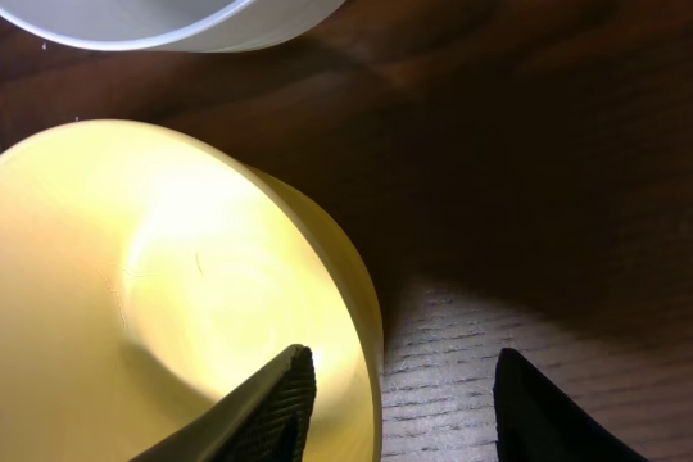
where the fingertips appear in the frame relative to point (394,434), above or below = above
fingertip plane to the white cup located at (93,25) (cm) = 3.7
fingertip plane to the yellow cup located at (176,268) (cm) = 4.4
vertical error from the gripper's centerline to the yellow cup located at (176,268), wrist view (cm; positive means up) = +0.4
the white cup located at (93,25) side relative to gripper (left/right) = left
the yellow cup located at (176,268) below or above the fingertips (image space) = above
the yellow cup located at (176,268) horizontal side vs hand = left
